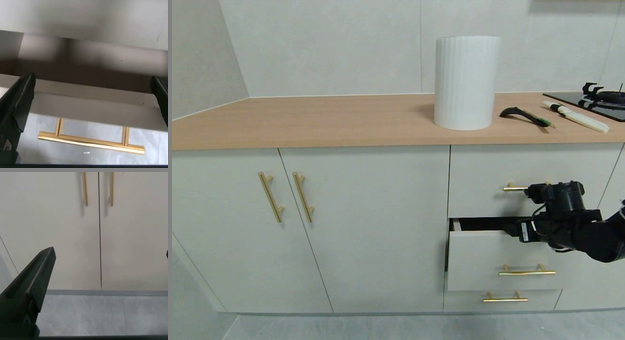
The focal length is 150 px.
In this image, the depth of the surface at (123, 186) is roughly 18.4 inches.
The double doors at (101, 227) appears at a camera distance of 22.2 inches.
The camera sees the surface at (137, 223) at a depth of 21.1 inches.
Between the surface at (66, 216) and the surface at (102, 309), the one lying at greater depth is the surface at (102, 309).
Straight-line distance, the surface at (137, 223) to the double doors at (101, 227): 5.3 inches.
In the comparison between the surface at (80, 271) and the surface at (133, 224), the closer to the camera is the surface at (133, 224).
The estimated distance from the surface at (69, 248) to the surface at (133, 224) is 10.7 inches.
